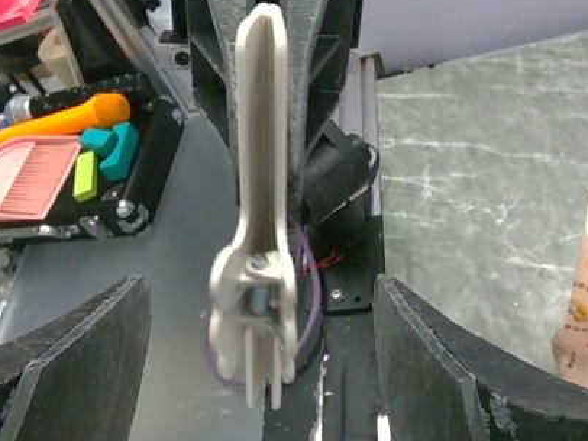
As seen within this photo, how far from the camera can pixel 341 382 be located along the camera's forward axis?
52.9cm

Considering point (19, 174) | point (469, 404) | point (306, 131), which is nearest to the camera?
point (469, 404)

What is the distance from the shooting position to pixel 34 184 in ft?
2.454

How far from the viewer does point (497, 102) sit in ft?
2.222

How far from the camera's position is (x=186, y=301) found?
64.4 cm

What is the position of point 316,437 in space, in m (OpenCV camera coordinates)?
(0.020, 0.191, 0.503)

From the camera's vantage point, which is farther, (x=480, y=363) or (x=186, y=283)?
(x=186, y=283)

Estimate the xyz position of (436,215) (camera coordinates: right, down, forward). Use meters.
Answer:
(0.151, -0.005, 0.609)

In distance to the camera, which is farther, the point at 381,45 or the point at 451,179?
the point at 381,45

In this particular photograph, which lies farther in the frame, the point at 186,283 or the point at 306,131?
the point at 186,283

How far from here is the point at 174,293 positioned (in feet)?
2.153

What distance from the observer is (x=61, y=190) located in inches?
28.98

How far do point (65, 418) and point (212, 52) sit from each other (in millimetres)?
135

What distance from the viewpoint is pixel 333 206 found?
52.9 cm

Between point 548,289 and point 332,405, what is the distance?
0.731 feet

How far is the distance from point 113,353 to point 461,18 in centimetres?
72.9

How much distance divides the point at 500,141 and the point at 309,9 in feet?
1.735

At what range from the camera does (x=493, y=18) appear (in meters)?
0.733

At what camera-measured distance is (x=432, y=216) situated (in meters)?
0.611

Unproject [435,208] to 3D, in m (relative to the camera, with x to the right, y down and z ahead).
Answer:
(0.152, -0.013, 0.616)

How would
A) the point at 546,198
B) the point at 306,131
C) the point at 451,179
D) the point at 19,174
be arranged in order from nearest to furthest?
1. the point at 306,131
2. the point at 546,198
3. the point at 451,179
4. the point at 19,174

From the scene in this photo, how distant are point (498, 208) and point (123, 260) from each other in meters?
0.449

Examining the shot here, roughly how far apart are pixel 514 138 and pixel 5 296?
67.1cm
